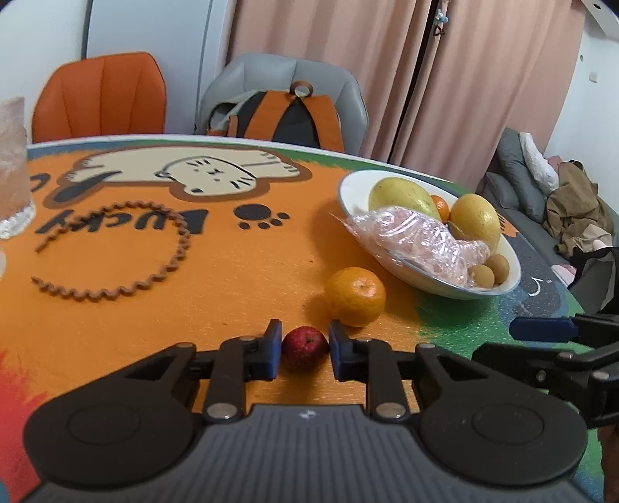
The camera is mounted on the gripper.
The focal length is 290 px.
lens-to-small red fruit located at (305,347) distance	12.8 centimeters
deeper of the backpack located at (286,112) and the sofa located at (515,182)	the sofa
the orange chair located at (101,97) depth	65.5 centimeters
the white bowl located at (350,186) depth (from camera)	27.9 centimeters
depth of the cat-print table located at (232,279)	20.2 centimeters
the spot at (239,21) depth from viewpoint	100.3 centimeters
